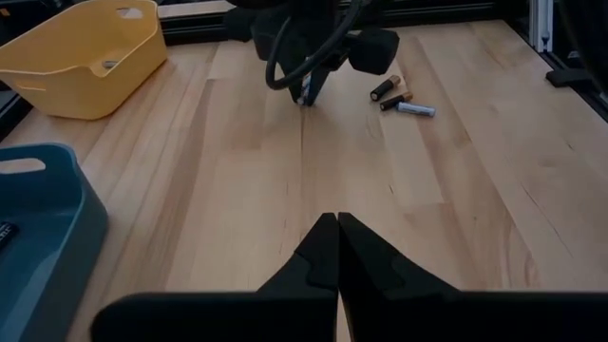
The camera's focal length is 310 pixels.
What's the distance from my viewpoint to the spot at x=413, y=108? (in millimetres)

That's 359 millimeters.

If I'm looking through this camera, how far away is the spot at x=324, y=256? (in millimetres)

I'd say 72 millimeters.

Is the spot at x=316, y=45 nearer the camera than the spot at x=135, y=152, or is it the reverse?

It's the spot at x=316, y=45.

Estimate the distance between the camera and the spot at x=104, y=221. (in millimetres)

Depth: 280 millimeters.

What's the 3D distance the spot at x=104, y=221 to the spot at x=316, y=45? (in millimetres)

Estimated: 259 millimeters.

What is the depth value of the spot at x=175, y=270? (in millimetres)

Around 259 millimeters.

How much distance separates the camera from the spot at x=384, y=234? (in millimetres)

Its depth is about 266 millimeters.

